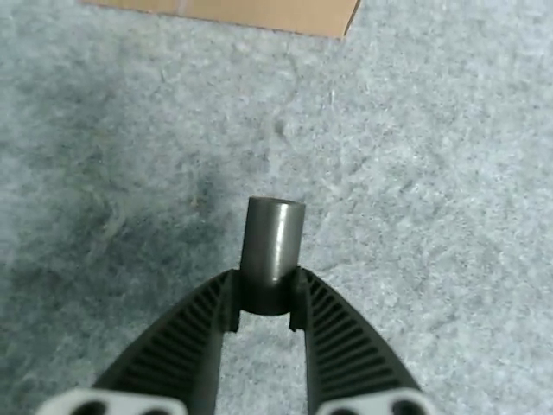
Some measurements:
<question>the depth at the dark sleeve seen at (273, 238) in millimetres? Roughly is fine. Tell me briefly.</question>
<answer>Roughly 123 mm.</answer>
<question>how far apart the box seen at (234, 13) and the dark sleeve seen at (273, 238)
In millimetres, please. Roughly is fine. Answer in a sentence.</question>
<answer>They're about 147 mm apart.</answer>
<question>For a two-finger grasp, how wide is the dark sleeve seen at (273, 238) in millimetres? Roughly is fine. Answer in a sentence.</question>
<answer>I'd put it at 19 mm.</answer>
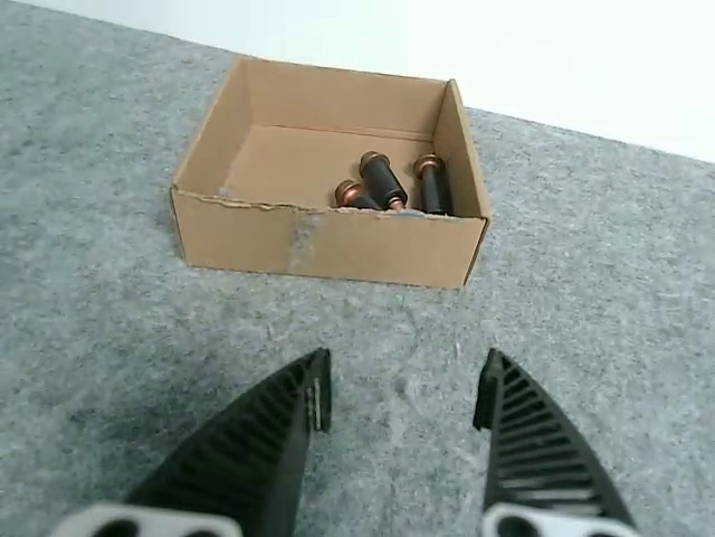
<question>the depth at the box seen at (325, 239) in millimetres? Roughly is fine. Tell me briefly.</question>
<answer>Roughly 245 mm.</answer>
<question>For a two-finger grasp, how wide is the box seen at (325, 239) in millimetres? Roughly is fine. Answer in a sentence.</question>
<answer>I'd put it at 150 mm.</answer>
